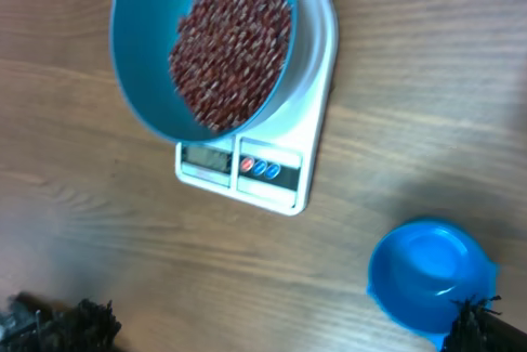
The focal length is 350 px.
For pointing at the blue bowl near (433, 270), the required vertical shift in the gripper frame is down.
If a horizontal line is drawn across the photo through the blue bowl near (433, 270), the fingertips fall below it.
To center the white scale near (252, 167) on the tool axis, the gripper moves 3.3 centimetres left and 4.8 centimetres down.
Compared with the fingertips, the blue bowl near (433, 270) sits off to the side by 12.4 centimetres right.
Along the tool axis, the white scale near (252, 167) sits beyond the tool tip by 25.2 centimetres.
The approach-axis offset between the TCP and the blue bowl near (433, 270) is 17.1 centimetres.
